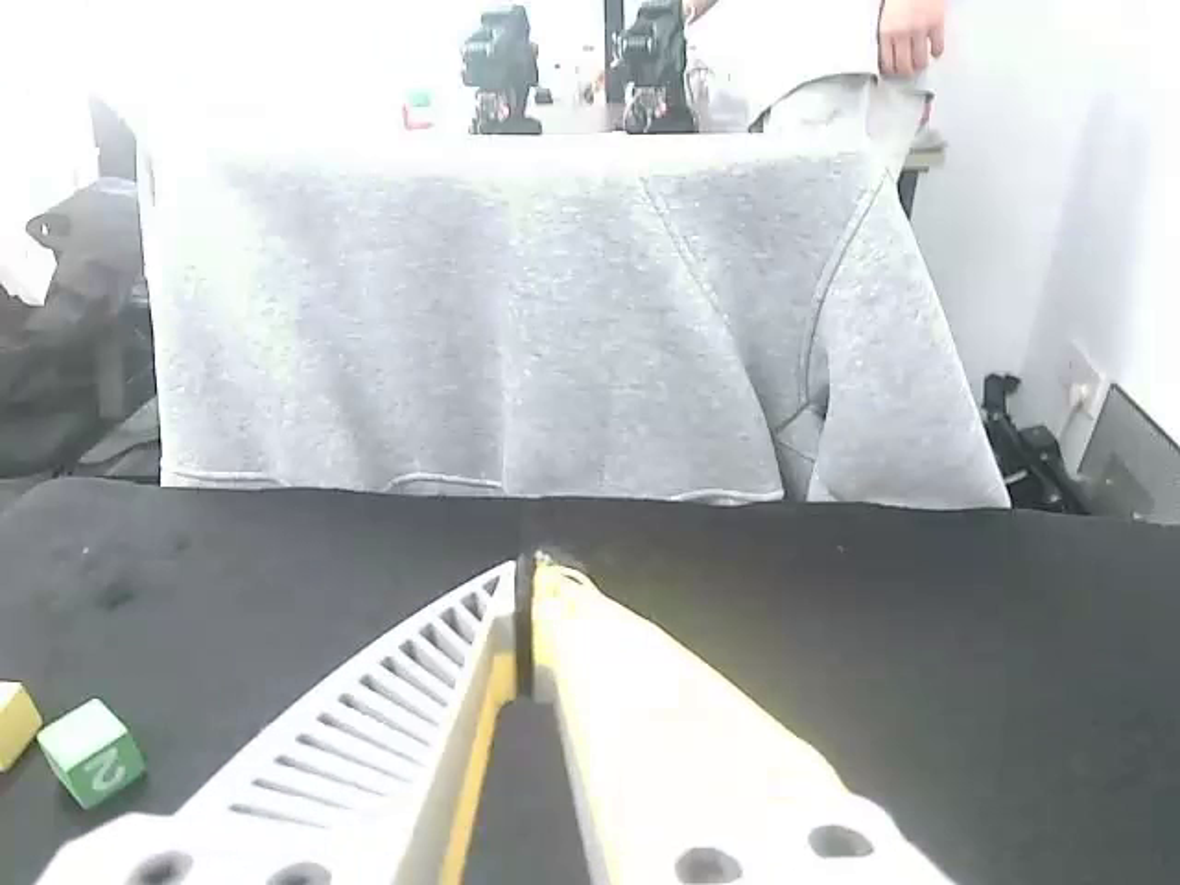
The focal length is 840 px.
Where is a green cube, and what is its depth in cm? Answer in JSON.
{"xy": [91, 753], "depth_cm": 34.2}
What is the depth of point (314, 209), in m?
0.547
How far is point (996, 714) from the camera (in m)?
0.394
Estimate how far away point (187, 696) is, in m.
0.426
